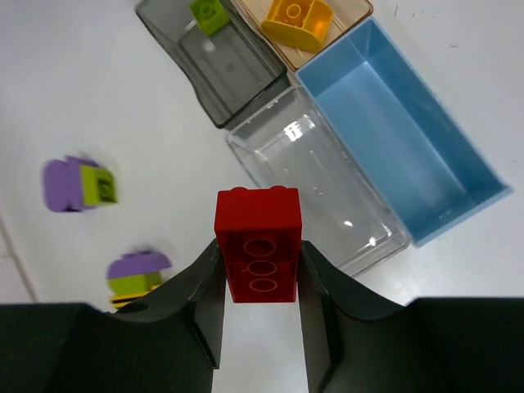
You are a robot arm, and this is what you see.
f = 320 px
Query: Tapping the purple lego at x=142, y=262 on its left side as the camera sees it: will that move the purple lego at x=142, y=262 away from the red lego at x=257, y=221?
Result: no
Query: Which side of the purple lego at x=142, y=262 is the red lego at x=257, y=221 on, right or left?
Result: right
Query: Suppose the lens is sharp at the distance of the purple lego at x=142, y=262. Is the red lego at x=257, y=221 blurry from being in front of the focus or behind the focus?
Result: in front of the focus
